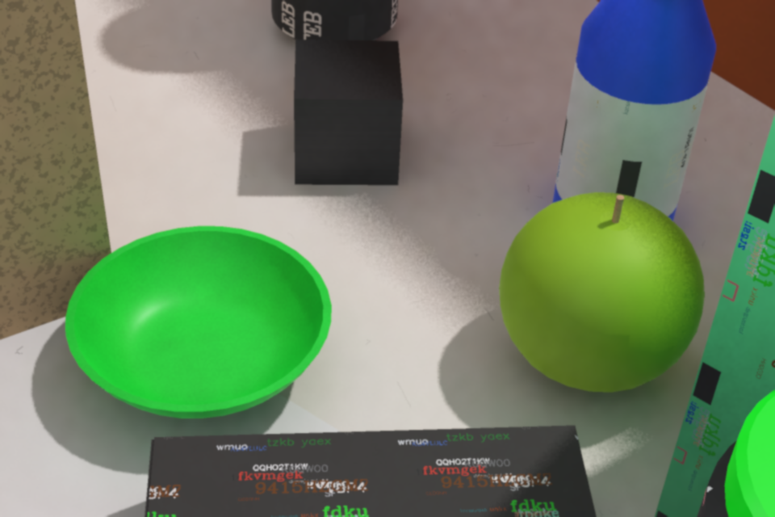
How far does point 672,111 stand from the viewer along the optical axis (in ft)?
1.515

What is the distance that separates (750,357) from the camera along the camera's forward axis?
34.9 cm

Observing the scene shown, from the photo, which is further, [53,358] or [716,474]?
[53,358]

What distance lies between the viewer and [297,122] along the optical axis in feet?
1.678

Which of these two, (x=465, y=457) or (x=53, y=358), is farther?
(x=53, y=358)

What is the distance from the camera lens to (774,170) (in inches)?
12.30

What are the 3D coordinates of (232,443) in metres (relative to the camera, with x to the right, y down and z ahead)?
(-0.048, 0.057, 0.389)

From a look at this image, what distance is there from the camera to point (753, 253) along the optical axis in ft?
1.082

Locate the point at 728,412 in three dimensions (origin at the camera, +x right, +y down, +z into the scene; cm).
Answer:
(9.9, 4.5, 36.5)

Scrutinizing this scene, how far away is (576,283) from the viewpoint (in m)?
0.412

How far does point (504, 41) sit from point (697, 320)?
239 mm

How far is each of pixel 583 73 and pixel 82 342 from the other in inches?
8.10

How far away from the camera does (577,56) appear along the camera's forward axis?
47.4 cm

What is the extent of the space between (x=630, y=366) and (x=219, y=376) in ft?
0.466

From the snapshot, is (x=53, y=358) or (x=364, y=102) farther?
(x=364, y=102)

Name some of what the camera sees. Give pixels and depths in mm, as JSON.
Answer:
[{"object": "bowl", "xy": [198, 321], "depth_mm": 464}]

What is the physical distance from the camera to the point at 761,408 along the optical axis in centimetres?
28.5

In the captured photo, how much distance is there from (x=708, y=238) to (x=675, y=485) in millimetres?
150
